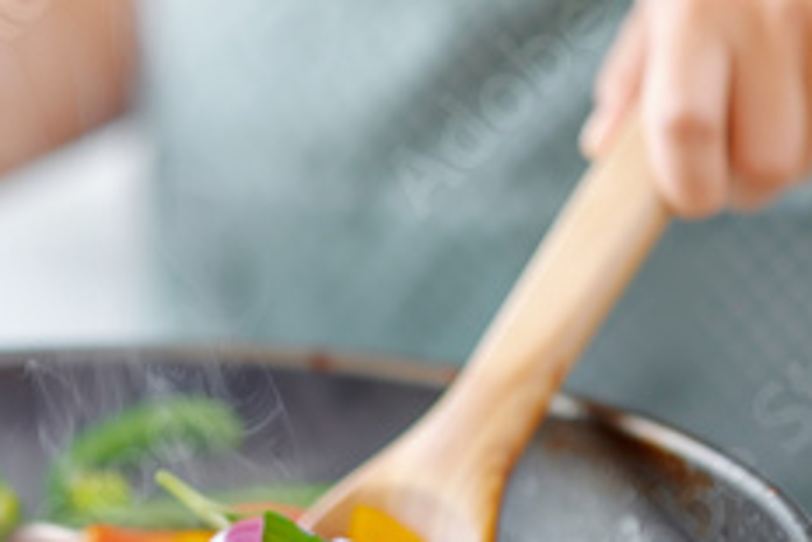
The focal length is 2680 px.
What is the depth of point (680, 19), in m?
0.62
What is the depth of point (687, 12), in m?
0.62
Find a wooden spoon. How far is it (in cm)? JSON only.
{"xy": [509, 368], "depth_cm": 63.1}
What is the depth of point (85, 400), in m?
0.68
